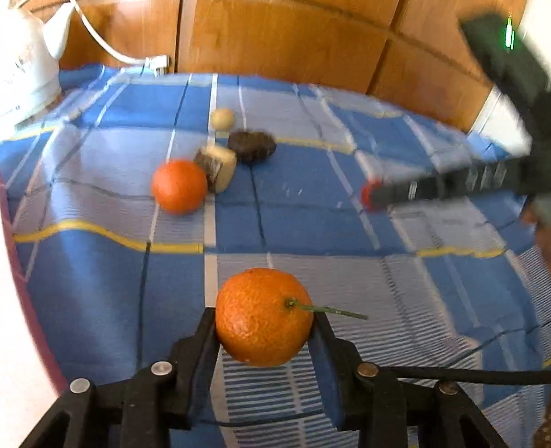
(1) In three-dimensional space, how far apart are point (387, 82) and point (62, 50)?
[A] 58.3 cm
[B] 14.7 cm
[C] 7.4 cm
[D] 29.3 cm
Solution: A
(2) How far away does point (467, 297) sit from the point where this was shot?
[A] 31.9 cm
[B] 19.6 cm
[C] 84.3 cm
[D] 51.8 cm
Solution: B
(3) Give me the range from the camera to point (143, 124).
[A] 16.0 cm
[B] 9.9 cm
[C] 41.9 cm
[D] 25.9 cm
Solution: D
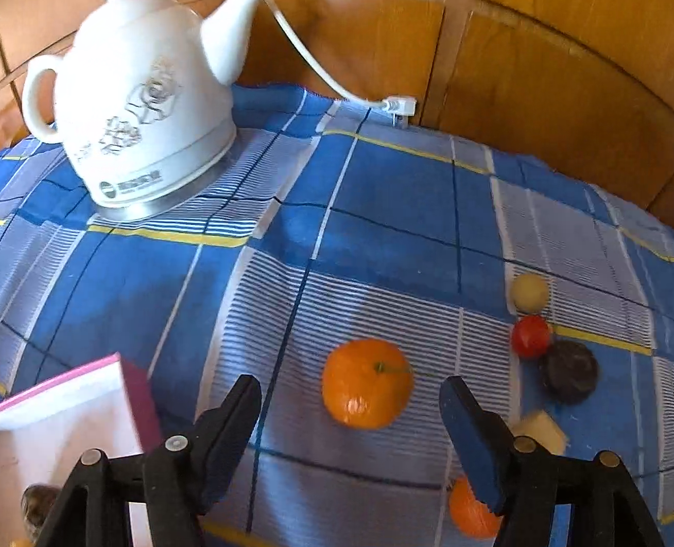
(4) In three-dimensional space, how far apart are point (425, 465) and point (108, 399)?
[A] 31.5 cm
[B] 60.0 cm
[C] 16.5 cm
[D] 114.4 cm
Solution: C
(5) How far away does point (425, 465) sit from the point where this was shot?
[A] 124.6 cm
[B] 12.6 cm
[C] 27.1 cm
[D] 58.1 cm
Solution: B
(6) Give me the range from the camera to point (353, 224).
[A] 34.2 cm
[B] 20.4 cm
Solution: B
